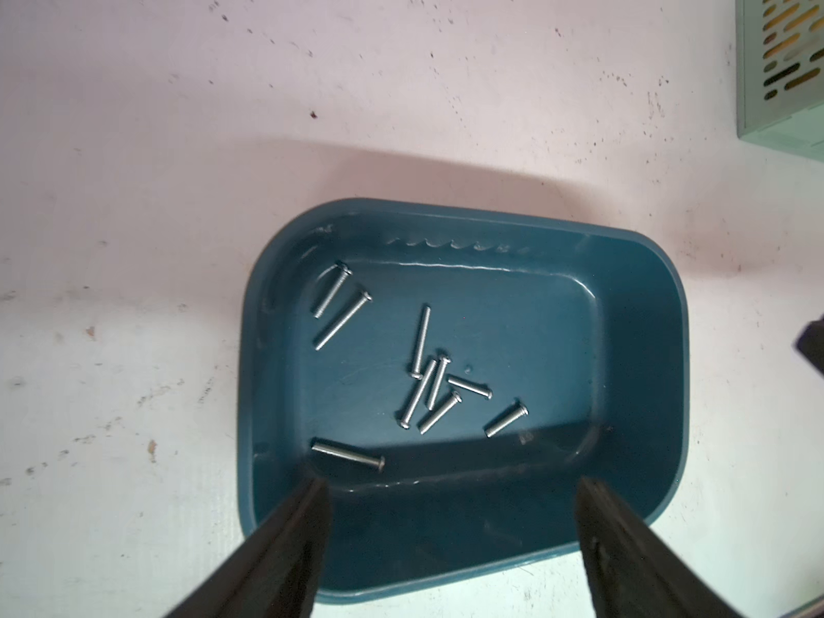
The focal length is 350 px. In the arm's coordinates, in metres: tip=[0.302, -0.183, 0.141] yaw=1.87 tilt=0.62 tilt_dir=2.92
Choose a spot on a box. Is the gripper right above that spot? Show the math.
Box: pixel (671, 343)
Spot straight below the gripper: (380, 403)
Gap right in the image ≈ 0.175 m
Gap up in the image ≈ 0.034 m
Image right, in the arm's axes = (cos(yaw), sin(yaw)) = (cos(1.87), sin(1.87)) = (-0.295, 0.956)
Image up, in the arm's axes = (-sin(yaw), cos(yaw)) = (-0.956, -0.295)
Move = gap right * image right + gap up * image up = 0.175 * (-0.295, 0.956) + 0.034 * (-0.956, -0.295) = (-0.084, 0.157) m
New position = tip + move = (0.302, -0.183) + (-0.084, 0.157) = (0.218, -0.026) m
Distance to move = sqrt((-0.084)^2 + 0.157^2) = 0.178 m
Lined up (within 0.02 m)? 0.178 >= 0.02, so no
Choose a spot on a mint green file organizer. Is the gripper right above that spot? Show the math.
Mint green file organizer: pixel (810, 106)
Spot straight below the gripper: (380, 403)
Gap right in the image ≈ 0.342 m
Gap up in the image ≈ 0.214 m
Image right, in the arm's axes = (cos(yaw), sin(yaw)) = (cos(1.87), sin(1.87)) = (-0.295, 0.956)
Image up, in the arm's axes = (-sin(yaw), cos(yaw)) = (-0.956, -0.295)
Move = gap right * image right + gap up * image up = 0.342 * (-0.295, 0.956) + 0.214 * (-0.956, -0.295) = (-0.305, 0.264) m
New position = tip + move = (0.302, -0.183) + (-0.305, 0.264) = (-0.003, 0.081) m
Distance to move = sqrt((-0.305)^2 + 0.264^2) = 0.403 m
Lined up (within 0.02 m)? 0.403 >= 0.02, so no
